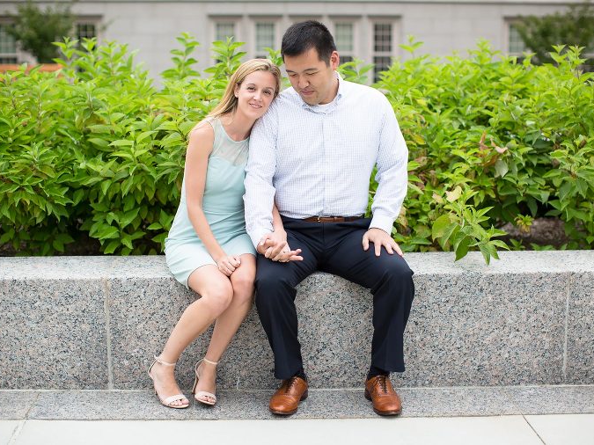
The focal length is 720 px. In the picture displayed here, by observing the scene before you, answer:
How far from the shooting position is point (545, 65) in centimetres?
509

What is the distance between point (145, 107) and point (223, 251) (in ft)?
4.36

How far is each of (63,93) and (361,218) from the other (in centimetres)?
214

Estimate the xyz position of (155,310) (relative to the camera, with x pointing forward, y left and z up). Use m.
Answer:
(3.58, 0.70, -0.44)

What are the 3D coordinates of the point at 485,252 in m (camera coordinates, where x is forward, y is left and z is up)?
(3.64, -0.95, -0.15)

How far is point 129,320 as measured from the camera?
3.59m

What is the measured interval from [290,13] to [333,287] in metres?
20.1

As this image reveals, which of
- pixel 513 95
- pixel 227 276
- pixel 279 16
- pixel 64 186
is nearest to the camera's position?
pixel 227 276

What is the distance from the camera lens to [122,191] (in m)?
3.92

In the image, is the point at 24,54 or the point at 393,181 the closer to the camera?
the point at 393,181

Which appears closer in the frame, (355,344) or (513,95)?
(355,344)

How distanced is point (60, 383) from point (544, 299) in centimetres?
249

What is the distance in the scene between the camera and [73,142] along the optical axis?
13.9 ft

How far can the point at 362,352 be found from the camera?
3.66 metres

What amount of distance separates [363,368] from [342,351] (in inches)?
5.6

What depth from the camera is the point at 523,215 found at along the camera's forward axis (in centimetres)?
450

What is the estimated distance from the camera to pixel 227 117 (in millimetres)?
3649

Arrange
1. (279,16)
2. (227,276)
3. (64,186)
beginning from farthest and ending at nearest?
(279,16)
(64,186)
(227,276)

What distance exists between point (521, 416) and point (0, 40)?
75.6ft

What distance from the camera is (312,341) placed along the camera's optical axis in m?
3.64

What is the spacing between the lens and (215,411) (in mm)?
3449

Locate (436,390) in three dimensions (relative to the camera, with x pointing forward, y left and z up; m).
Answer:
(3.69, -0.72, -0.86)

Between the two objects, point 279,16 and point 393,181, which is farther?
point 279,16
